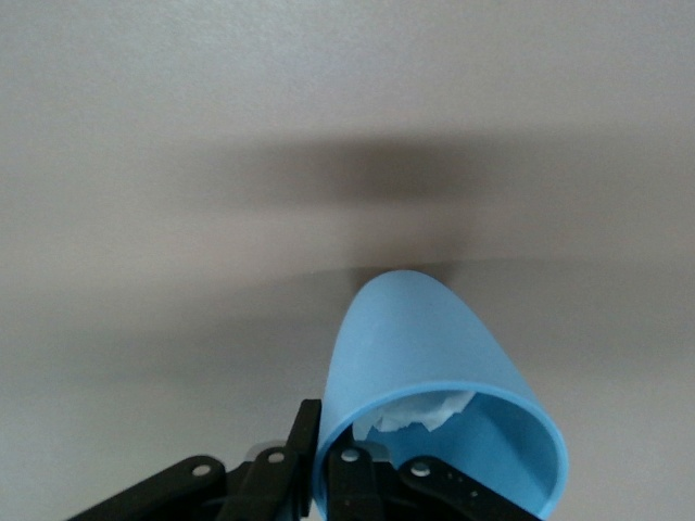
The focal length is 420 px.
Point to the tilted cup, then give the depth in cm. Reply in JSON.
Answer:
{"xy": [422, 346], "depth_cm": 13.8}

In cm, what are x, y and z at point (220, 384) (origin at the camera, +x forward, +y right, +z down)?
(25.9, -8.0, 7.4)

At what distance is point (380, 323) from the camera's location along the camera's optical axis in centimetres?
16.5

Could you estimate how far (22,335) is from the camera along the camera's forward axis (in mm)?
238

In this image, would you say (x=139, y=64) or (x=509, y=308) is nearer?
(x=139, y=64)

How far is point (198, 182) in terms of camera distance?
20.6cm

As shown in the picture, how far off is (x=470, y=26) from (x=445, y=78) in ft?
0.075

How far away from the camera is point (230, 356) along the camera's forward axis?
0.250 meters

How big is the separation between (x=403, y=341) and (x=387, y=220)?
0.291 ft

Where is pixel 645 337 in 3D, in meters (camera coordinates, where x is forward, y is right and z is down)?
(0.257, 0.182, 0.044)

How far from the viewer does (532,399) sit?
124mm

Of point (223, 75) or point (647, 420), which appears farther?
point (647, 420)

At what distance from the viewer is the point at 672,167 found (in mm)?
212

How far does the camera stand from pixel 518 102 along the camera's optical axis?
7.73 inches

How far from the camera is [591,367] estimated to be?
0.870 feet

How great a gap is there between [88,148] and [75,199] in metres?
0.028

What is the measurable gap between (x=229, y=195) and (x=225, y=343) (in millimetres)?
89

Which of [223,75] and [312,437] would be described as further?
[223,75]
